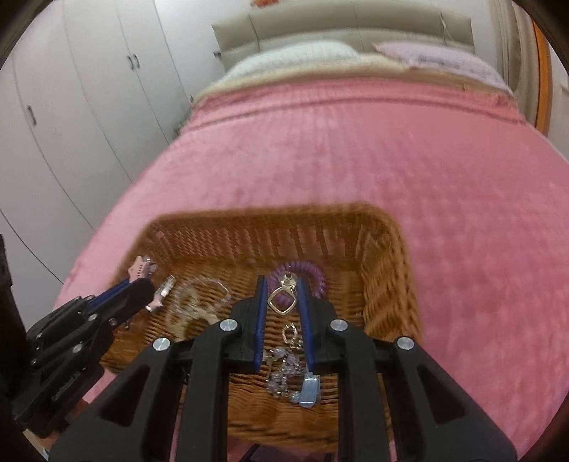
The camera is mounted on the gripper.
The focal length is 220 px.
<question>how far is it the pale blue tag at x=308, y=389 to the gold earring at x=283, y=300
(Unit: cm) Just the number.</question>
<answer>8.0</answer>
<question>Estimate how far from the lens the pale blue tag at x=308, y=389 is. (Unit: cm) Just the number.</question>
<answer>12.7</answer>
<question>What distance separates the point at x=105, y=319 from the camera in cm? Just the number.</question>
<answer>8.6</answer>
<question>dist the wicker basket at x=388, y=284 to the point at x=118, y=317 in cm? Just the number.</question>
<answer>18.5</answer>
